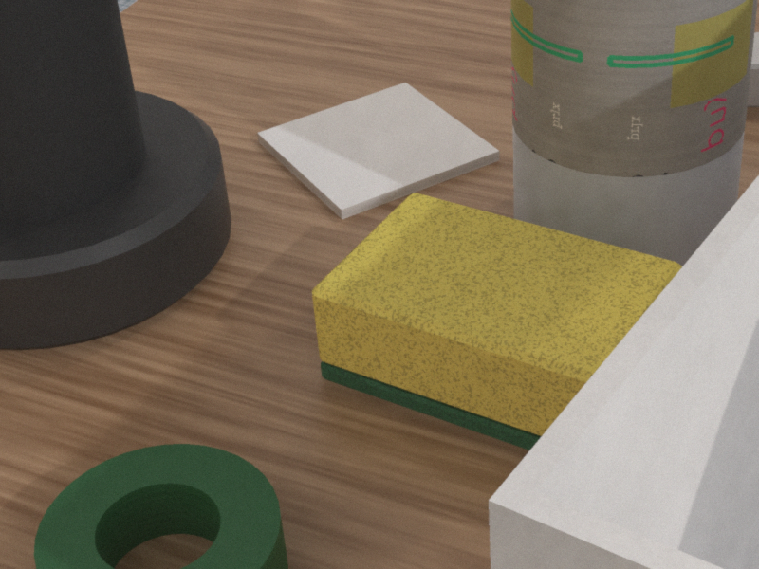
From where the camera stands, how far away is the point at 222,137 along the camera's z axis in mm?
551

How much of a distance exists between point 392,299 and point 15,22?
136mm

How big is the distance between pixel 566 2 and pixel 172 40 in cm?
26.3

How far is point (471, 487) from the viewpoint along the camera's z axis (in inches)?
15.16

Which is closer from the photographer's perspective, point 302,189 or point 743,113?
point 743,113

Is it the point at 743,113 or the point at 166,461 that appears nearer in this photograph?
the point at 166,461

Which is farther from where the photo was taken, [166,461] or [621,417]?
[166,461]

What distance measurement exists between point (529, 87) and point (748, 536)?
160 millimetres

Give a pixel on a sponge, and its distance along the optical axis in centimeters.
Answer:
(479, 315), 39.1 centimeters

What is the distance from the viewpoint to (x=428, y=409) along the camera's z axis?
40.7 centimetres

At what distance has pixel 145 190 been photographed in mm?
456

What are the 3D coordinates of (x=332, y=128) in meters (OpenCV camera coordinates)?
(-0.018, -0.061, 0.542)

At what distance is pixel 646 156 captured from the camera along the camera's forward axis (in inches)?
16.86

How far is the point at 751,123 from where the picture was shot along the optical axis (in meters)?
0.53

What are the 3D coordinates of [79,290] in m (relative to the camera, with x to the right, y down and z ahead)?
(-0.093, 0.002, 0.434)

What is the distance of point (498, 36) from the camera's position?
0.61 meters

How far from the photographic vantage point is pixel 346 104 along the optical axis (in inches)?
21.92

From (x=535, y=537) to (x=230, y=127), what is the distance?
369 millimetres
